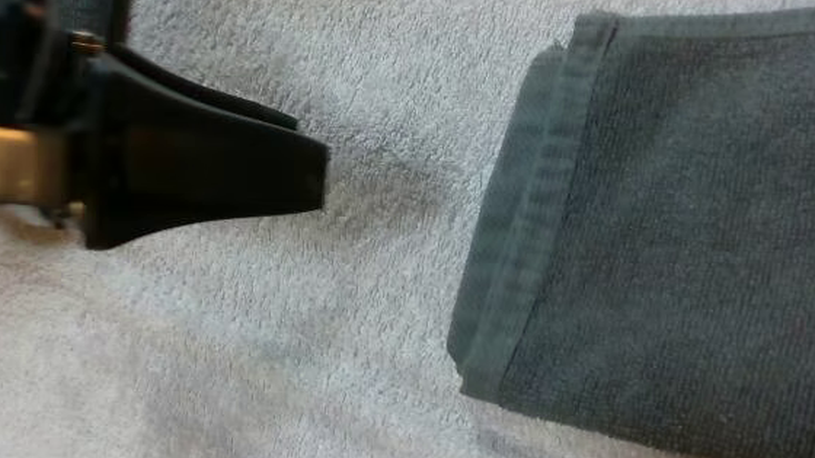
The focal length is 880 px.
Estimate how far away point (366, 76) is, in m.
0.390
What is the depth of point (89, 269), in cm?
44.7
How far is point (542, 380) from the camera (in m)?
0.315
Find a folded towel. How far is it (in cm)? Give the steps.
Pixel: (673, 201)
Edges: (661, 16), (661, 448)
Apparent size = 448 - 16 = 432 px
Physical size ≈ 16.1 cm
Distance = focal length × physical size / apparent size = 880 × 16.1 / 432 = 32.8 cm
